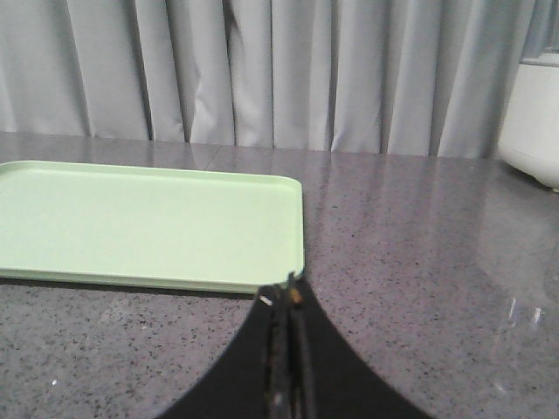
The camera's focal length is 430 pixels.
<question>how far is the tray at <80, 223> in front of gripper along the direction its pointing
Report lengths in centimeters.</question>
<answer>Around 27.6 cm to go.</answer>
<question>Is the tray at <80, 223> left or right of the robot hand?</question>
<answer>Looks like left.</answer>
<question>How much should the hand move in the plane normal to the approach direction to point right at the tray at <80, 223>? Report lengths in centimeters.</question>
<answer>It's 19.0 cm left and 9.4 cm down in the gripper's frame.</answer>
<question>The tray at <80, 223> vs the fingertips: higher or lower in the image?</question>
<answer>The tray at <80, 223> is higher in the image.</answer>
